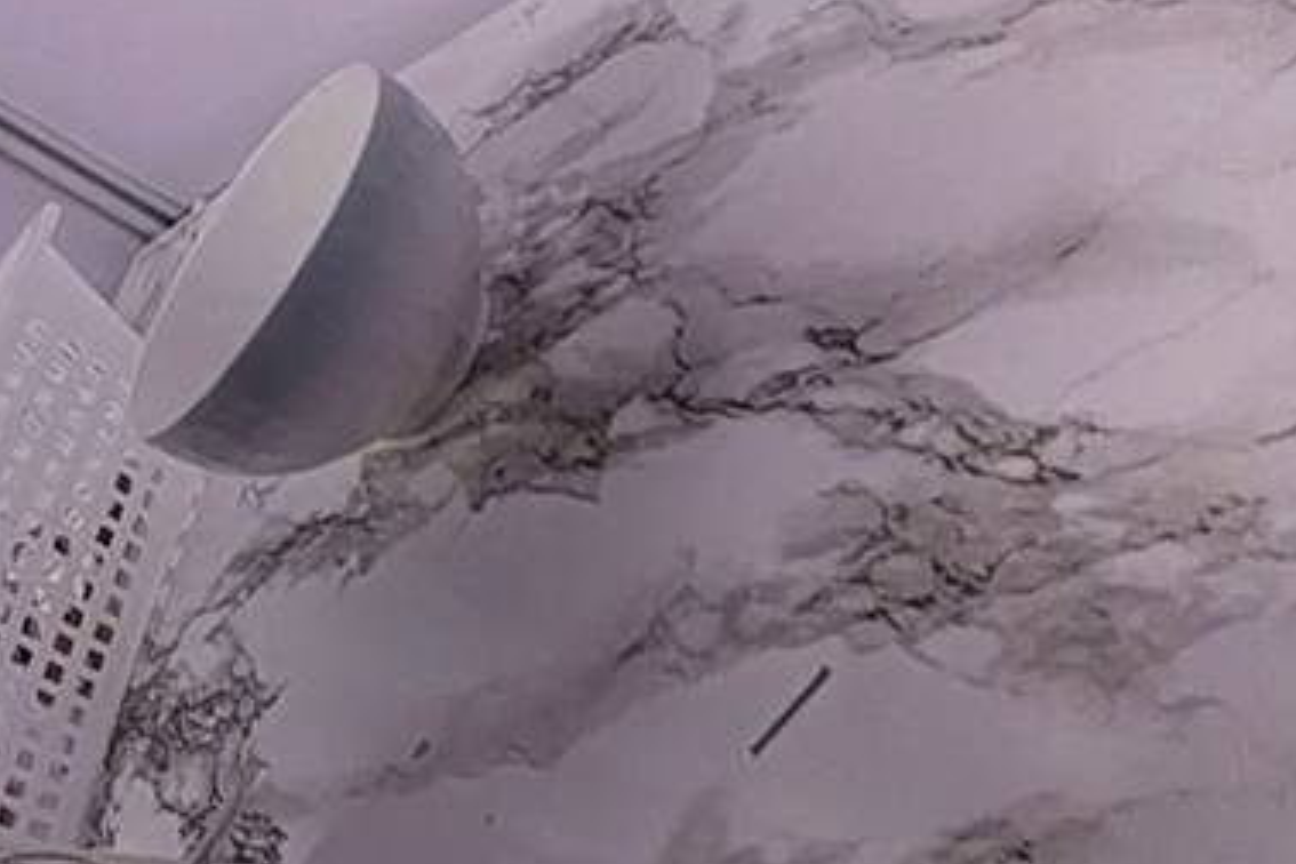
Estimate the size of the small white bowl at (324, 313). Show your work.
True size: about 10.1 cm
Edge pixels: (240, 472), (430, 115)
Size in the image = sqrt((430 - 240)^2 + (472 - 115)^2) = 404 px
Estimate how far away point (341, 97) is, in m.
0.311
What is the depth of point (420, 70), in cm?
47.2
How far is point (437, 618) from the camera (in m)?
0.274
